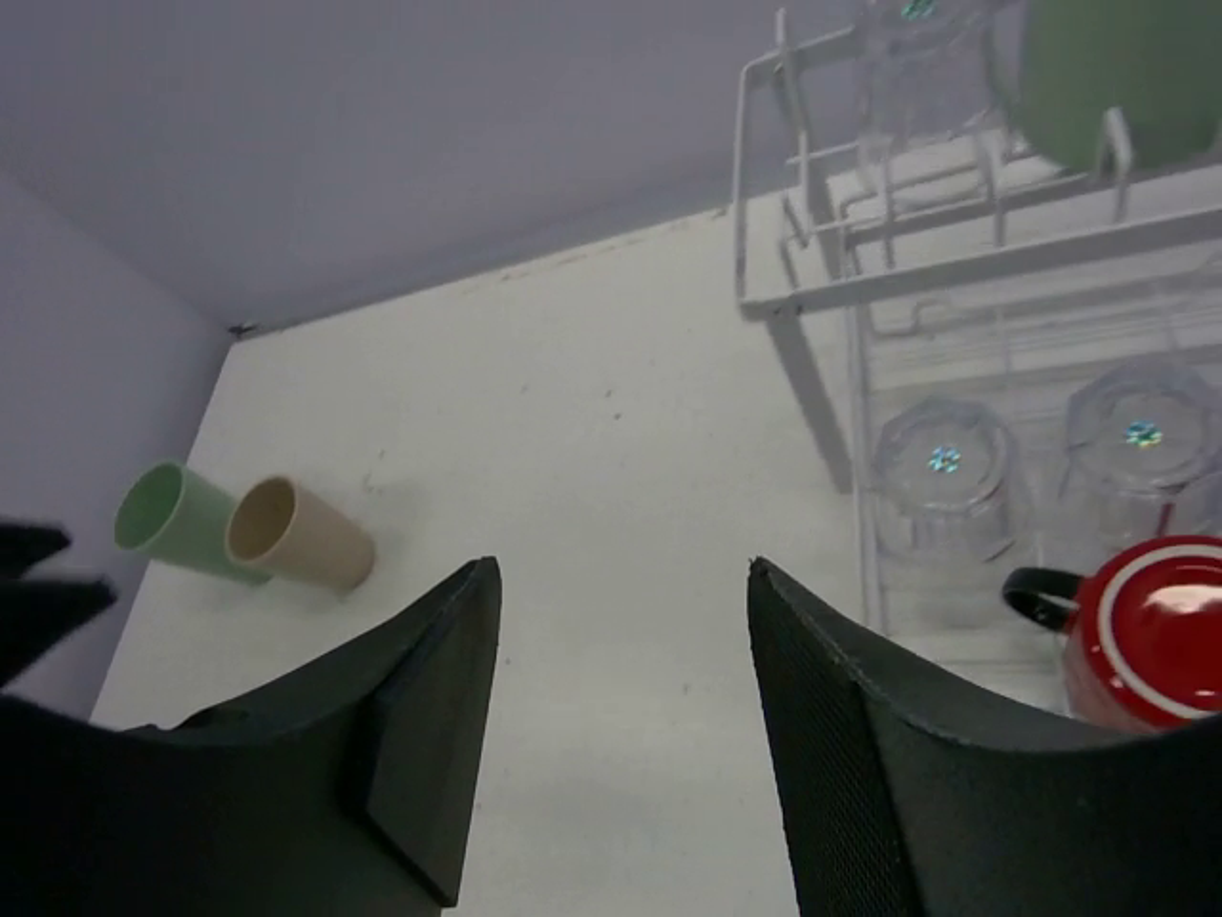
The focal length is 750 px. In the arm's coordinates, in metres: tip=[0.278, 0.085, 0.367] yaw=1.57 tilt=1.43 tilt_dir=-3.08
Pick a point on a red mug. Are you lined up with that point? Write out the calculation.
Red mug: at (1138, 621)
Spot straight below the gripper: (882, 789)
Error right in the picture ~ 0.123 m
Error up in the picture ~ 0.037 m
Picture right, in the arm's axes = (cos(yaw), sin(yaw)) = (cos(1.57), sin(1.57)) = (0.001, 1.000)
Picture up, in the arm's axes = (-sin(yaw), cos(yaw)) = (-1.000, 0.001)
Move = error right * picture right + error up * picture up = 0.123 * (0.001, 1.000) + 0.037 * (-1.000, 0.001) = (-0.037, 0.123) m
Goal = tip + move = (0.278, 0.085) + (-0.037, 0.123) = (0.241, 0.208) m
Distance to move = sqrt((-0.037)**2 + 0.123**2) = 0.128 m
Lined up (within 0.02 m)? 0.128 >= 0.02, so no
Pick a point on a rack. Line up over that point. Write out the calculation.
Rack: at (1054, 262)
Spot straight below the gripper: (882, 789)
Error right in the picture ~ 0.116 m
Error up in the picture ~ 0.132 m
Picture right, in the arm's axes = (cos(yaw), sin(yaw)) = (cos(1.57), sin(1.57)) = (0.001, 1.000)
Picture up, in the arm's axes = (-sin(yaw), cos(yaw)) = (-1.000, 0.001)
Move = error right * picture right + error up * picture up = 0.116 * (0.001, 1.000) + 0.132 * (-1.000, 0.001) = (-0.132, 0.116) m
Goal = tip + move = (0.278, 0.085) + (-0.132, 0.116) = (0.146, 0.201) m
Distance to move = sqrt((-0.132)**2 + 0.116**2) = 0.176 m
Lined up already (within 0.02 m)? 0.176 >= 0.02, so no
